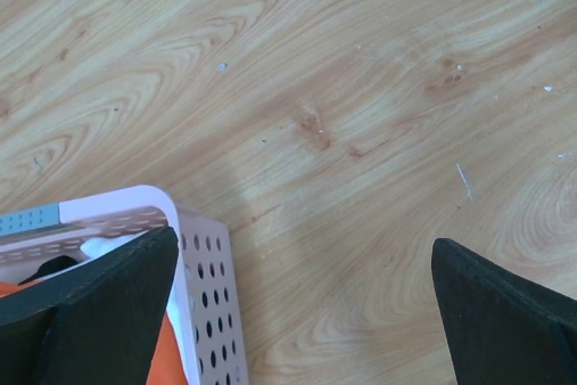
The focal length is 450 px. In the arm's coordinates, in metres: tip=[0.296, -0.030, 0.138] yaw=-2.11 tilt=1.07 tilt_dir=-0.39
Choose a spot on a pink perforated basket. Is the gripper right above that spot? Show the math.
Pink perforated basket: at (5, 248)
Where the gripper would land: (358, 254)
Gap right in the image ≈ -0.200 m
Gap up in the image ≈ -0.003 m
Image right, in the arm's axes = (cos(yaw), sin(yaw)) = (cos(-2.11), sin(-2.11)) = (-0.513, -0.858)
Image up, in the arm's axes = (-sin(yaw), cos(yaw)) = (0.858, -0.513)
Move = gap right * image right + gap up * image up = -0.200 * (-0.513, -0.858) + (-0.003) * (0.858, -0.513) = (0.100, 0.173) m
Goal = tip + move = (0.296, -0.030) + (0.100, 0.173) = (0.396, 0.143) m
Length of the move = sqrt(0.100^2 + 0.173^2) = 0.200 m
Lined up (within 0.02 m)? 0.200 >= 0.02, so no
